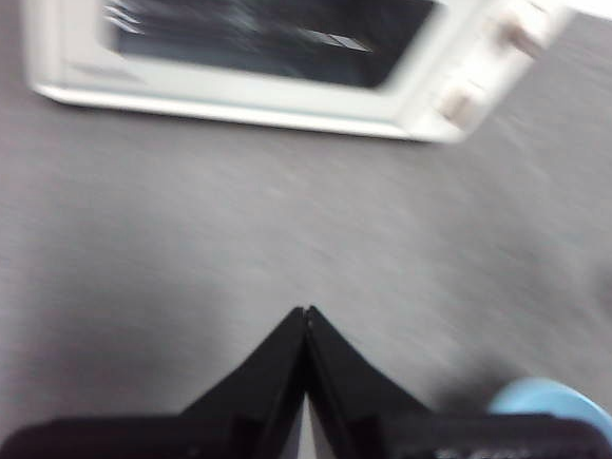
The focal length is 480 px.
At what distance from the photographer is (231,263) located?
1.120 feet

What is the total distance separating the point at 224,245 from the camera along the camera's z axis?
1.138 feet

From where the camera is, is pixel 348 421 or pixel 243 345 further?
pixel 243 345

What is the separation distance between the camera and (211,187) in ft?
1.221

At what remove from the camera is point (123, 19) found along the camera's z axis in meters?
0.305

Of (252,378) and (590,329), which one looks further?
(590,329)

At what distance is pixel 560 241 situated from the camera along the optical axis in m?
0.484

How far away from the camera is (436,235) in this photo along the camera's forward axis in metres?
0.427

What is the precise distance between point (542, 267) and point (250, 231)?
0.281 metres

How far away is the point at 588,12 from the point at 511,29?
673 mm

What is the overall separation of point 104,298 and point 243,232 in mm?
107

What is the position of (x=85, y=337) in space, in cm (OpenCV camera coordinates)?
(-12.8, 6.3, 28.1)

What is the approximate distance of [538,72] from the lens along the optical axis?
2.196ft

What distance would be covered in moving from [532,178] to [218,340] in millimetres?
393

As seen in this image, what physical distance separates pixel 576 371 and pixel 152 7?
1.387 ft

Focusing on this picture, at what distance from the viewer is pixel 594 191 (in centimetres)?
55.3

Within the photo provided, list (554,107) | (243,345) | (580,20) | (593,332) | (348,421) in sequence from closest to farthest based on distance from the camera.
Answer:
(348,421) < (243,345) < (593,332) < (554,107) < (580,20)

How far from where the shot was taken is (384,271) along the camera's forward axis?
385 millimetres

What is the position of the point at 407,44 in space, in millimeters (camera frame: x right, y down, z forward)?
(77, -140, 364)

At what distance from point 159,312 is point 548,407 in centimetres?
26.4

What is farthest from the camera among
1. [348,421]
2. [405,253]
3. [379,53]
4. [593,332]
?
[593,332]

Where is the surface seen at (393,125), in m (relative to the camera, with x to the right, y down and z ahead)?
(0.079, -0.095, 0.437)

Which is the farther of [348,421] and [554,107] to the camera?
[554,107]
